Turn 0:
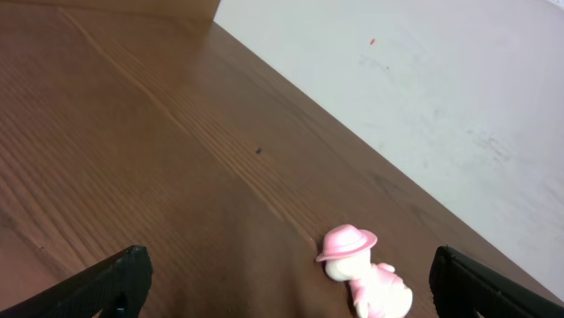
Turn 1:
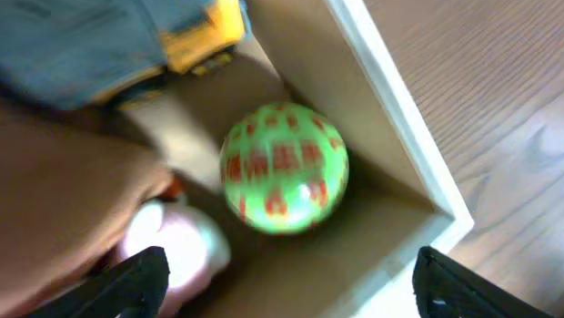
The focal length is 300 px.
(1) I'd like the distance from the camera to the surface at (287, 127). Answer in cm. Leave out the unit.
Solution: 13.0
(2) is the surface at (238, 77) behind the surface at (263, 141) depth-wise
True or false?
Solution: true
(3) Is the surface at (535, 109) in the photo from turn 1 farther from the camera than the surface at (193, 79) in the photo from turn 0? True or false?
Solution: false
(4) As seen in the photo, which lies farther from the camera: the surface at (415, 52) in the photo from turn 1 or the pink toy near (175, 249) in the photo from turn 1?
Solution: surface at (415, 52) in the photo from turn 1
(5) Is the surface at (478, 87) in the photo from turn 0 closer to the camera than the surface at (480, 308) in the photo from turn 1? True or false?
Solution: false
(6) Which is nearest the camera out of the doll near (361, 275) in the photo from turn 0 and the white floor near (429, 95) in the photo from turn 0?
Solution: doll
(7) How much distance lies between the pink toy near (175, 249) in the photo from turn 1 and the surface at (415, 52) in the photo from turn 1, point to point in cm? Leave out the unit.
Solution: 20.5
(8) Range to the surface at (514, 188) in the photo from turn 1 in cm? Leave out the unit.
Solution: 25.5
